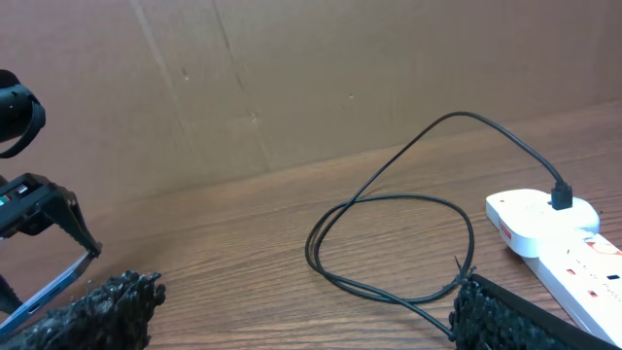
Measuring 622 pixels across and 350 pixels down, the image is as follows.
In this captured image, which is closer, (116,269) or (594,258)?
(594,258)

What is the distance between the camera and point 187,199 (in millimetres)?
648

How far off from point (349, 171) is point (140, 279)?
1.629 ft

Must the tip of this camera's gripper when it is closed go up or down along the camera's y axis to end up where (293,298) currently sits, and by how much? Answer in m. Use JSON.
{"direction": "down", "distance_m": 0.099}

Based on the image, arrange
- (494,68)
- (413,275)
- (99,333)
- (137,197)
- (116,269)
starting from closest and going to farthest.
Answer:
(99,333) → (413,275) → (116,269) → (494,68) → (137,197)

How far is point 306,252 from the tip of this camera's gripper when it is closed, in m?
0.30

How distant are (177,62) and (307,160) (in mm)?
309

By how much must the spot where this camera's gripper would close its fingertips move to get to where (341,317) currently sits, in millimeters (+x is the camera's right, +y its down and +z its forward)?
(32, 103, 206)

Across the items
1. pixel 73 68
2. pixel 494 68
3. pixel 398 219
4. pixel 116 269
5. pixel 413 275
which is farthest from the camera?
pixel 73 68

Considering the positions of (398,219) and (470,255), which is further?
(398,219)

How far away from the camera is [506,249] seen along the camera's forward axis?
31.9 centimetres

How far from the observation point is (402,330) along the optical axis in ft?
0.89

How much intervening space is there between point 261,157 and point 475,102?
1.385 feet

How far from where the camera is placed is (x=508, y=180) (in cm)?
42.2

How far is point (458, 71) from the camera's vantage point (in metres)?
0.56

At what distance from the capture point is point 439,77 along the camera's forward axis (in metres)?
0.56

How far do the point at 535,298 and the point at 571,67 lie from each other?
47.7cm

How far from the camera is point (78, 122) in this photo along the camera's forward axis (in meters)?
0.65

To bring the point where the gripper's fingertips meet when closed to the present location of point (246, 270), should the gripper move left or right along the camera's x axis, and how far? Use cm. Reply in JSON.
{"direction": "left", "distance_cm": 7.8}

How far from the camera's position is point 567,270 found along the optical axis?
0.829 ft

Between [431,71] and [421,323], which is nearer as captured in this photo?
[421,323]

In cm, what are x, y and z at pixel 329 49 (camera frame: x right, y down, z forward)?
(3.9, -22.0, 55.6)

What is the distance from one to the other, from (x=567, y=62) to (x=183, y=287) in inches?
27.69

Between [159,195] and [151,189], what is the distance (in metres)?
0.03

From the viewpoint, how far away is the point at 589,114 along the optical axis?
0.53m

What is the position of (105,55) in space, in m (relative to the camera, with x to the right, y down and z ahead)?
(-0.381, -0.221, 0.587)

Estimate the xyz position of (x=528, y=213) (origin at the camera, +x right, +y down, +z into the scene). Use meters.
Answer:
(0.201, 0.036, 0.286)
